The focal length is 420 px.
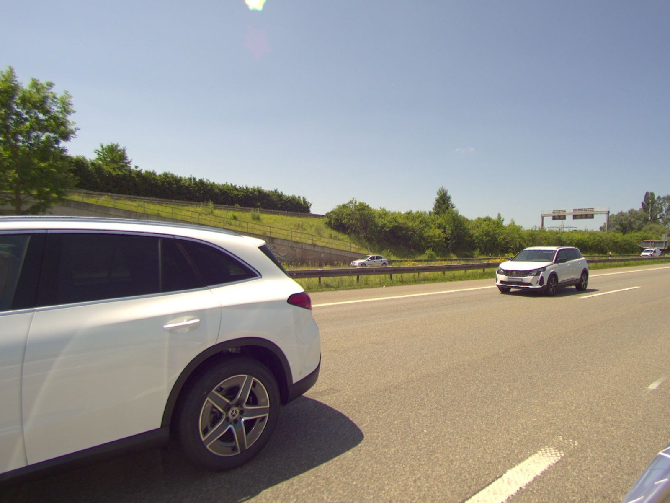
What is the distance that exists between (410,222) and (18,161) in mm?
45606

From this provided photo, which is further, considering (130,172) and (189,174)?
(189,174)

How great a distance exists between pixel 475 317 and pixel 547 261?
884 cm

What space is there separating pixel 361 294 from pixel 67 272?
1152 cm

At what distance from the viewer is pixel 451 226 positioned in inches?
2282

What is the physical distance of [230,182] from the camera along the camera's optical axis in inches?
2485

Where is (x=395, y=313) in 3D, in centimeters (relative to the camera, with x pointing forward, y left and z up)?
(955, -140, -137)

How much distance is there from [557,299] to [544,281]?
146 cm

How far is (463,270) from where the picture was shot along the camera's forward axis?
22117 millimetres

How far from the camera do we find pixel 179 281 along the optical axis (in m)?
2.78

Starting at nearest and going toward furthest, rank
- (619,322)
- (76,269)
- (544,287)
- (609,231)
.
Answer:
(76,269)
(619,322)
(544,287)
(609,231)

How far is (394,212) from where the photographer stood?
5859 centimetres

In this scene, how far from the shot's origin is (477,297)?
12671mm

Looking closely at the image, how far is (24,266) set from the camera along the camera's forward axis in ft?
10.9

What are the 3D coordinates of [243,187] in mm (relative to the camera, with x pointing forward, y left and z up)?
(63738, 13927, 9493)

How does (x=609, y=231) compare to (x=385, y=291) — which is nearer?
(x=385, y=291)

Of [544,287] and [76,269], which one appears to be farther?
[544,287]

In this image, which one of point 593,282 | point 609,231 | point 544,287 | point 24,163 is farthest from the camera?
point 609,231

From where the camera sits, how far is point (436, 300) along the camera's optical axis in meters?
12.0

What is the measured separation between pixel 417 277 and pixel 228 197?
47520mm

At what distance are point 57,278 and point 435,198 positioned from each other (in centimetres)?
6572

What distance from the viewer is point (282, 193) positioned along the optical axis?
223ft

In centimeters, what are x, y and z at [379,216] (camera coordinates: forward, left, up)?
(5469, -593, 447)
